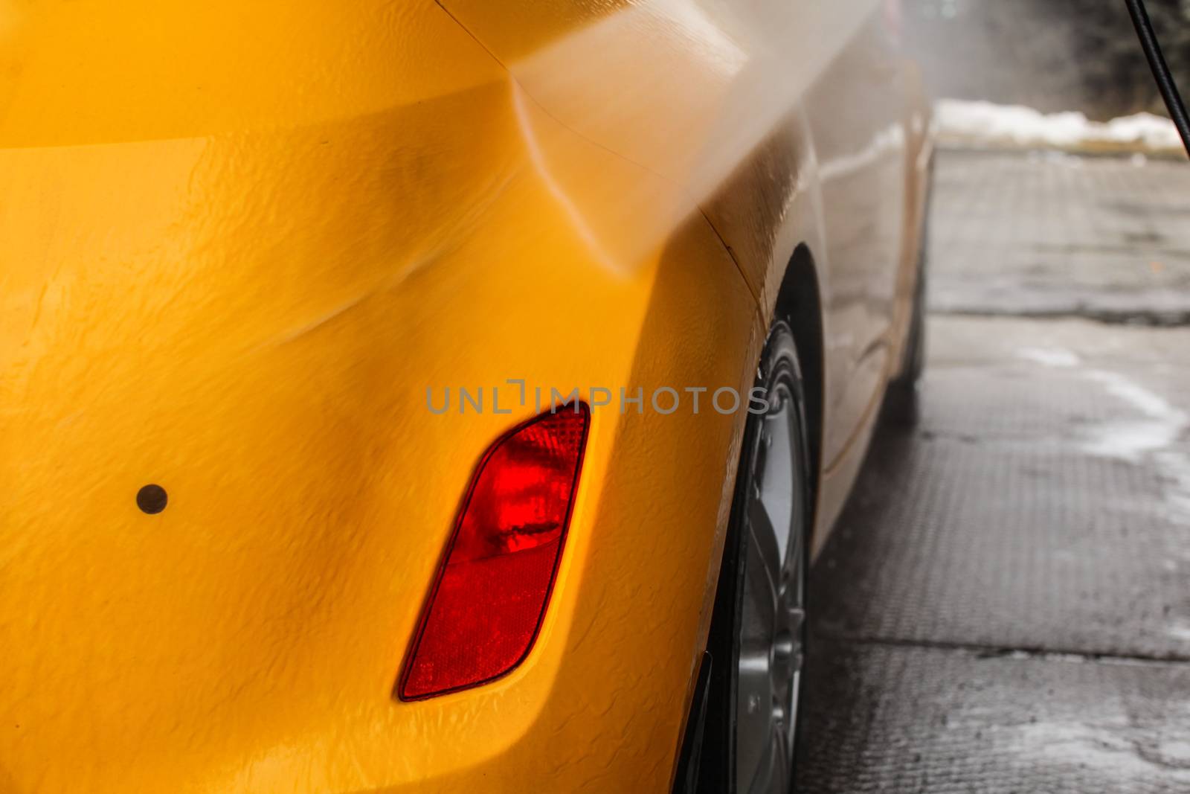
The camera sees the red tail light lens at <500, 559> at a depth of 50.8 in.
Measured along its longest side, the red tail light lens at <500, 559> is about 7.9 in.
